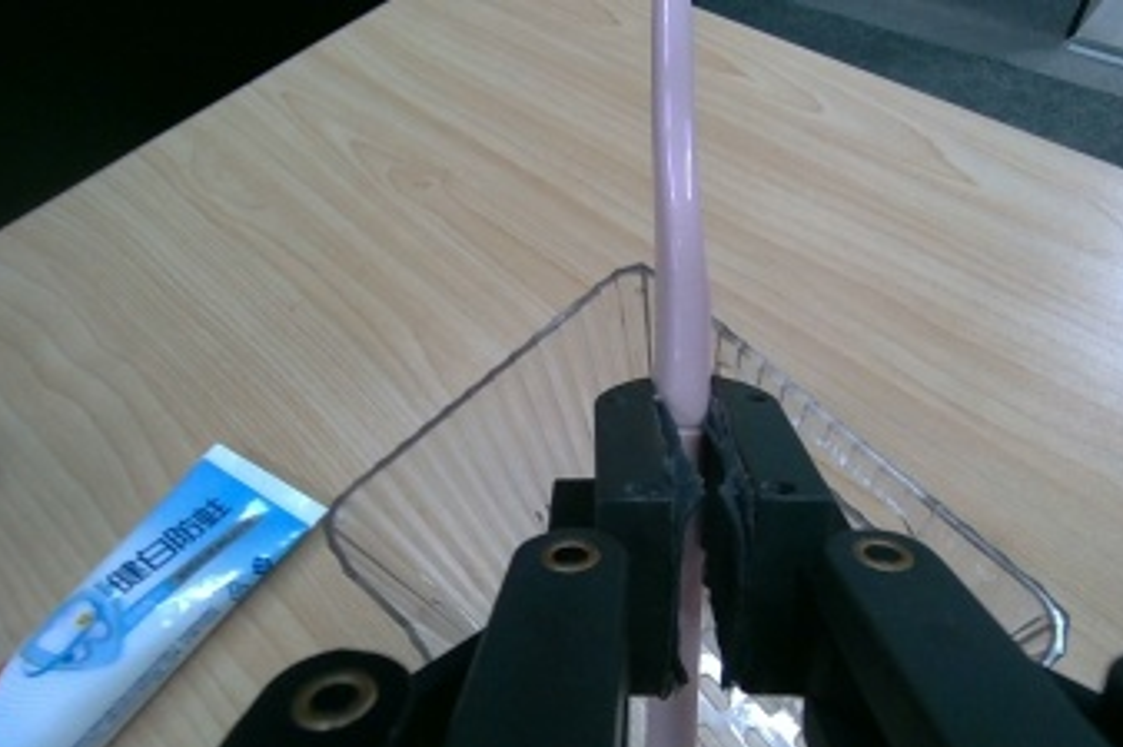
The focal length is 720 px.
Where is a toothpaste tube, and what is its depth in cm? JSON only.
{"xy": [44, 715], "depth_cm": 21.0}
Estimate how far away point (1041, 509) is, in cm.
23.9
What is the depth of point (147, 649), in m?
0.23
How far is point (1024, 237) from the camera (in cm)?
30.3
